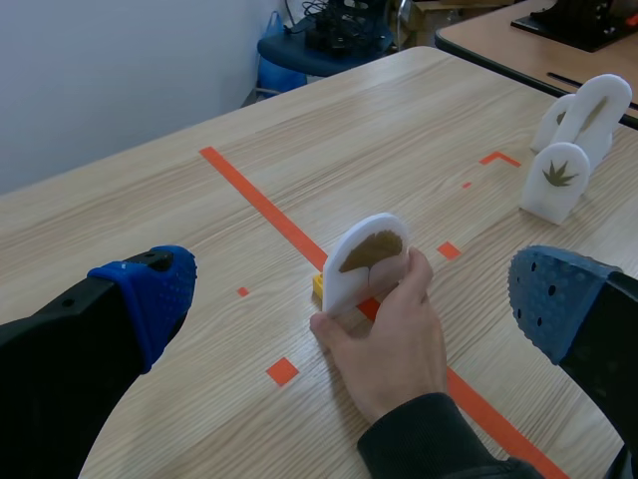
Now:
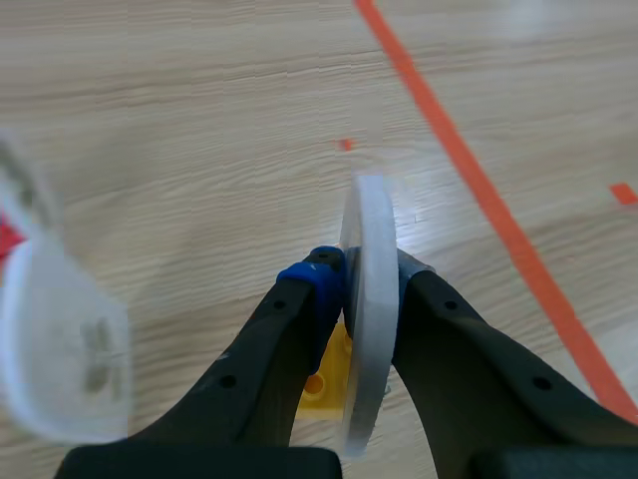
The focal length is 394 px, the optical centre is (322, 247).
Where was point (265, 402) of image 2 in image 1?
on the gripper
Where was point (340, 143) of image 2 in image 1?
[238, 292]
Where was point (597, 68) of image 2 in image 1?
[405, 159]
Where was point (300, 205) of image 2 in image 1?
[222, 352]
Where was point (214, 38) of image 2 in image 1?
[122, 245]
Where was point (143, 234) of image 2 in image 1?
[112, 422]
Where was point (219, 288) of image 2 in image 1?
[181, 440]
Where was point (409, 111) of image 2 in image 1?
[281, 247]
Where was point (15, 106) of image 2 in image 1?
out of view
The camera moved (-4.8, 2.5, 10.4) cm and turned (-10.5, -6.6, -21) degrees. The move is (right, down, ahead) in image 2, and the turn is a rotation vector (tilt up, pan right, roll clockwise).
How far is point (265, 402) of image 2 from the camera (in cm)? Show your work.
Same point in image 1: it moves with the camera, so can't triangulate
Depth by eye ≈ 7.0 cm
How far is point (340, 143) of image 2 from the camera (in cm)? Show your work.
Same point in image 1: (238, 292)
Lens distortion: small
Corrected for the turn = (238, 292) rotated by (10.5, 6.6, 21) degrees = (286, 197)
Shift in x = 286 - 340 = -54 px
Pixels from centre = 286 - 322 = -36 px
Depth = (focal length · move right - pixels from centre · move ahead) / shift = (394 · (-4.8) - (-36) · 10.4) / (-54) = (-1891.2 - (-374.4)) / (-54) = -1516.8 / (-54) = 28.1 cm
